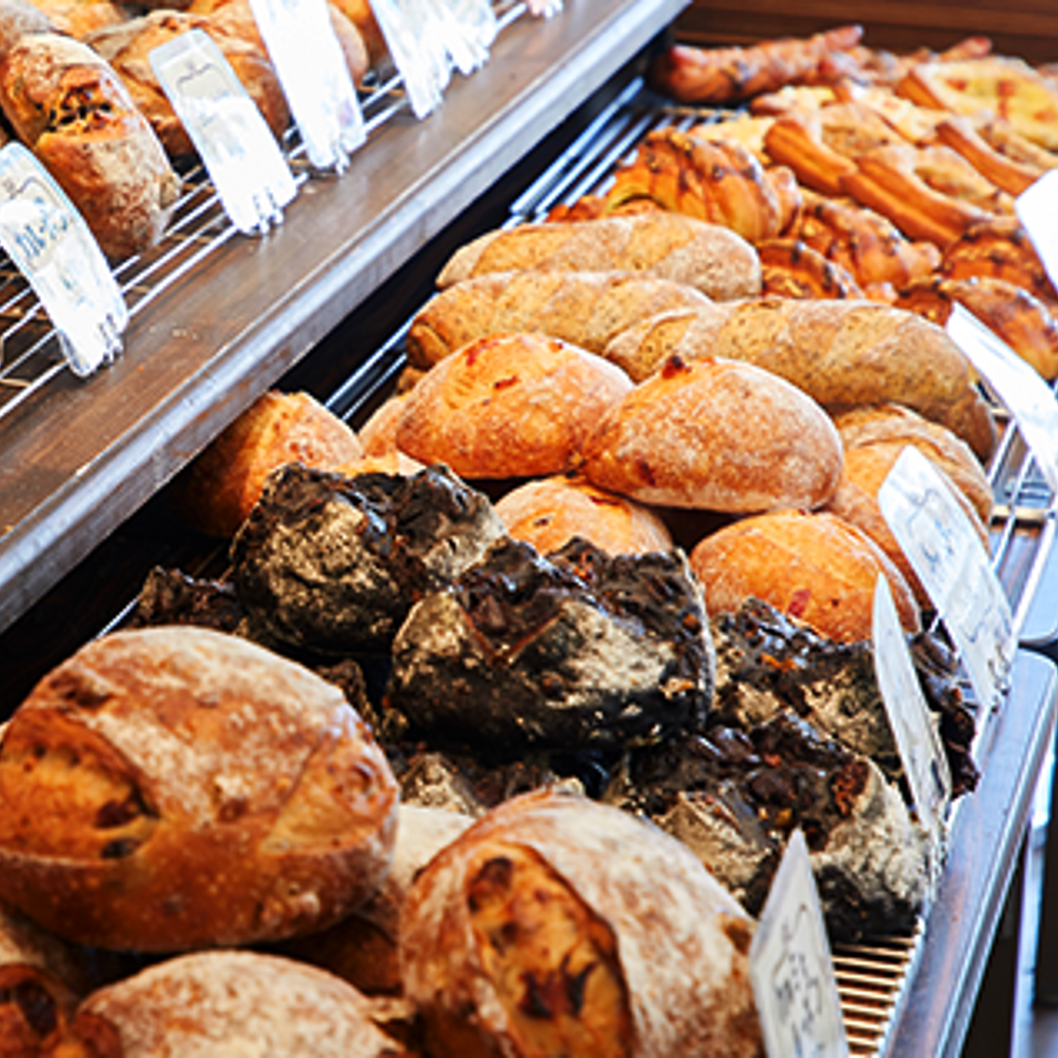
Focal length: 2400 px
camera depth of the baguette @ 826,357 (millimetres): 1071
